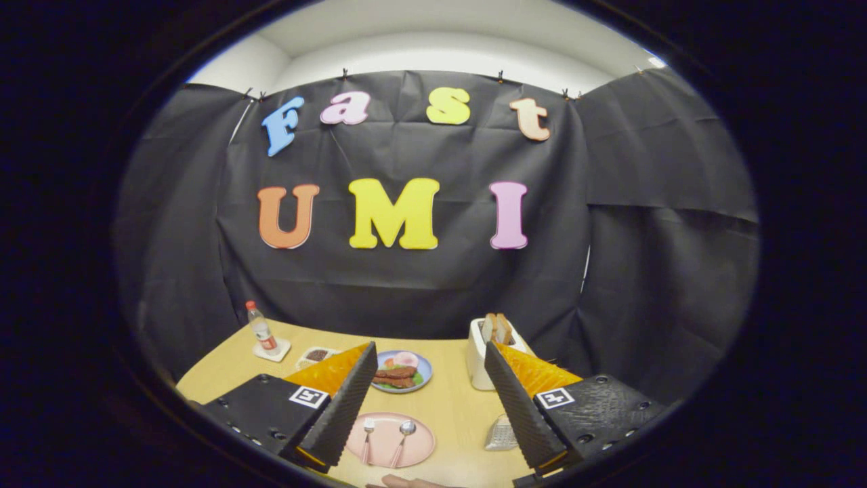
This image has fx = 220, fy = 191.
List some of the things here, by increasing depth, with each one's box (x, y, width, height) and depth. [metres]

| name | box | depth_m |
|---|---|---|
| brown meat | [375, 367, 42, 12] | 0.513 |
| white toaster | [466, 318, 61, 72] | 0.521 |
| bread slice | [495, 313, 18, 33] | 0.526 |
| bread slice | [482, 313, 15, 30] | 0.561 |
| blue plate | [371, 350, 61, 44] | 0.568 |
| colorful foam letter | [320, 92, 51, 33] | 0.682 |
| colorful foam letter | [257, 184, 62, 65] | 0.706 |
| colorful foam letter | [426, 87, 45, 38] | 0.732 |
| colorful foam letter | [509, 98, 41, 43] | 0.761 |
| colorful foam letter | [349, 178, 91, 71] | 0.793 |
| colorful foam letter | [489, 182, 39, 67] | 0.846 |

